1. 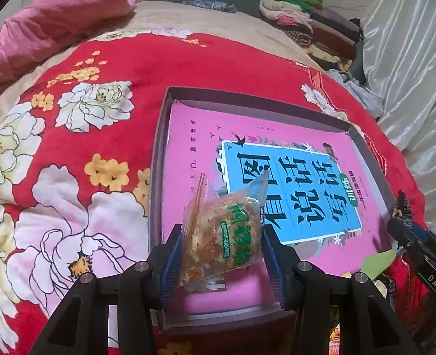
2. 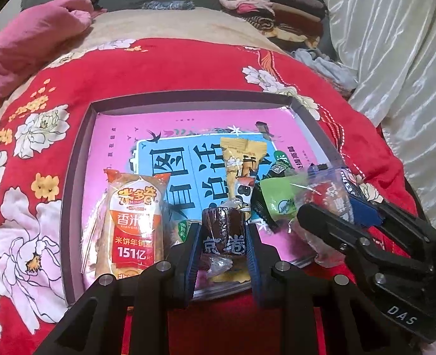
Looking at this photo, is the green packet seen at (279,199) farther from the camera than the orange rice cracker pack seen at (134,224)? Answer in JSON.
{"answer": true}
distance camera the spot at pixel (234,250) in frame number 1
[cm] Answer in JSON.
{"answer_cm": 10.1}
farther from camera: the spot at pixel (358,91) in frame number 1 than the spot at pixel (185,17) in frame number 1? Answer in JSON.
{"answer": true}
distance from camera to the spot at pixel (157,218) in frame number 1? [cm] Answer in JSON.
{"answer_cm": 13.2}
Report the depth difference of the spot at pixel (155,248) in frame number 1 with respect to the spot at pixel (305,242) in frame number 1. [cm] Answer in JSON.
{"answer_cm": -7.2}
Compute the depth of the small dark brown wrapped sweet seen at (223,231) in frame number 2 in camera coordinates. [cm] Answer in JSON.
{"answer_cm": 11.2}
